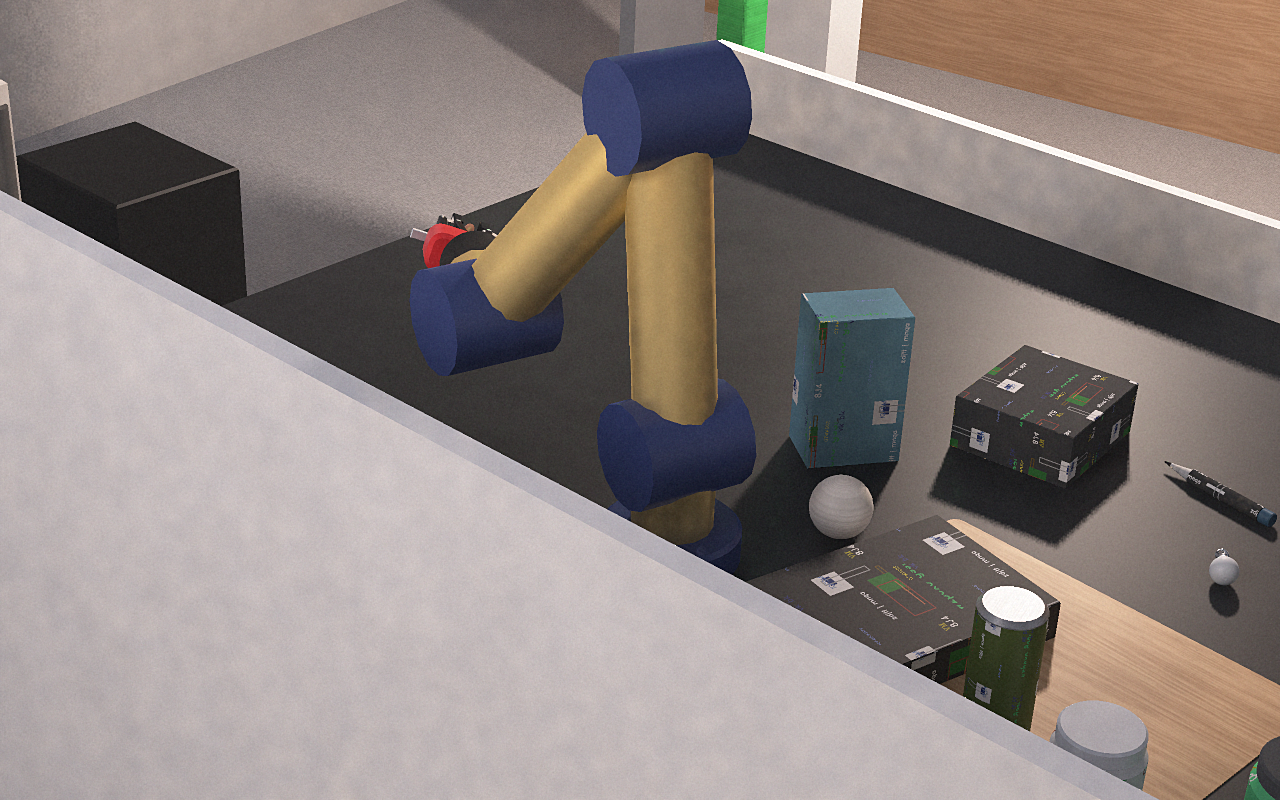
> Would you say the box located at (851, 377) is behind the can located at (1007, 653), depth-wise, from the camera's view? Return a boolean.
True
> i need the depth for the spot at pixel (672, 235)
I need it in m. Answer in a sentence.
In this image, the depth of the spot at pixel (672, 235) is roughly 1.59 m.
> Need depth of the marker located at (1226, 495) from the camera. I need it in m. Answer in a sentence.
The depth of the marker located at (1226, 495) is 1.85 m.
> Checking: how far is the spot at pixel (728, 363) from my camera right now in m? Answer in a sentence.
Along the camera's viewing axis, the spot at pixel (728, 363) is 2.06 m out.
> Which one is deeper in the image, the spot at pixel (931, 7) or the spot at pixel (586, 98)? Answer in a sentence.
From the camera's viewpoint, the farther of the spot at pixel (586, 98) and the spot at pixel (931, 7) is the spot at pixel (931, 7).
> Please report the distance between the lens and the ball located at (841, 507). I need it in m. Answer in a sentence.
The distance from the camera to the ball located at (841, 507) comes out to 1.75 m.
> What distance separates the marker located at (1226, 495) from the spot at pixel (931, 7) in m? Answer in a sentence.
The 3D distance between the marker located at (1226, 495) and the spot at pixel (931, 7) comes to 3.46 m.
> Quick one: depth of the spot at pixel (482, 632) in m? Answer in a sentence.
The camera sees the spot at pixel (482, 632) at a depth of 1.26 m.
